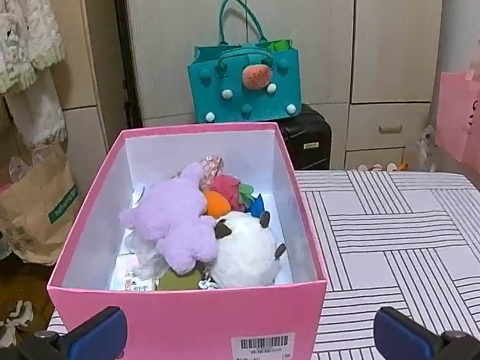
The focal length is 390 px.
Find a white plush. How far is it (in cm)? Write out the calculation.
Position in the image: (248, 256)
Endpoints: (218, 249), (283, 250)
Span in the image = √((283 - 218)² + (250 - 249)²) = 65 px
Actual span ≈ 6.6 cm
Depth = focal length × actual span / span in the image = 390 × 6.6 / 65 = 39.6 cm
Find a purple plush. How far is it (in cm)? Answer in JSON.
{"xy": [168, 216], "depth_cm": 37.3}
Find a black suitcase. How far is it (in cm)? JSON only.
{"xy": [306, 134], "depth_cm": 109.1}
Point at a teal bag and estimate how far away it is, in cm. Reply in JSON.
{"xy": [237, 83], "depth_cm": 100.2}
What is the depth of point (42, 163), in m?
1.11
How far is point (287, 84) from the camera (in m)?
1.03
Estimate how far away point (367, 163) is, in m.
1.46
